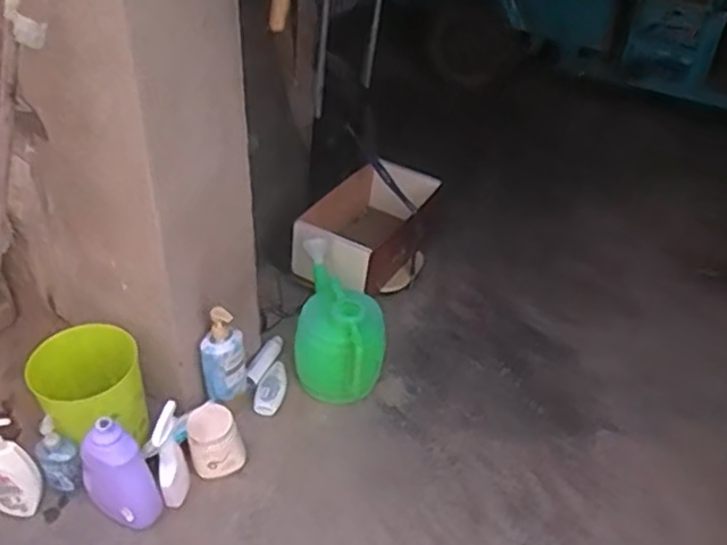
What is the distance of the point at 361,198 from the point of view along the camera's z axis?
2248 millimetres

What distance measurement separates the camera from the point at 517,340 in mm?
2002

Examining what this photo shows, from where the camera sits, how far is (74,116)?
137.7 centimetres

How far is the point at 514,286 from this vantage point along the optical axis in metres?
2.27

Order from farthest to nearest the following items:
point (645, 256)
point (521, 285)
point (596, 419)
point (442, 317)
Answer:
point (645, 256) > point (521, 285) > point (442, 317) > point (596, 419)

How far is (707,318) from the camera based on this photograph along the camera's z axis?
2.20 meters

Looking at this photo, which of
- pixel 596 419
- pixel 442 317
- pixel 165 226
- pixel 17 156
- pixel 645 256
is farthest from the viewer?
pixel 645 256

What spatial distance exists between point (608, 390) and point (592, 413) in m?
0.11

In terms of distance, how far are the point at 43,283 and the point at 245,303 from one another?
508 mm

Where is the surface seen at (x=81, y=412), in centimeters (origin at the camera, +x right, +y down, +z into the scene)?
(-57.8, 28.7, 148.8)

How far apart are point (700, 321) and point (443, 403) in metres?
0.93

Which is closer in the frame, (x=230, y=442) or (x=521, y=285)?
(x=230, y=442)

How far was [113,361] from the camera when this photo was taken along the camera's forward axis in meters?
1.51

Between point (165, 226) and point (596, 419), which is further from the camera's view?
point (596, 419)

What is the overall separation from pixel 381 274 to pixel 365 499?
66.9cm

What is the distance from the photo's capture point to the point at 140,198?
1.37m

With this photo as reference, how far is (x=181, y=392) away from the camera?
5.275 feet

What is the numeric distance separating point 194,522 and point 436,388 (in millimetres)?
651

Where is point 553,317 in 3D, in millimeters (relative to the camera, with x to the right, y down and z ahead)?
(560, 132, 2138)

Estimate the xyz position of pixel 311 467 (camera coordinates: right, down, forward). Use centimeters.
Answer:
(-11.6, 43.9, 163.5)

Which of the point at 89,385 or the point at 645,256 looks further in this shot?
the point at 645,256

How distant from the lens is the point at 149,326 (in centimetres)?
155.1

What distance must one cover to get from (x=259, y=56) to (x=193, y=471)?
1.00m
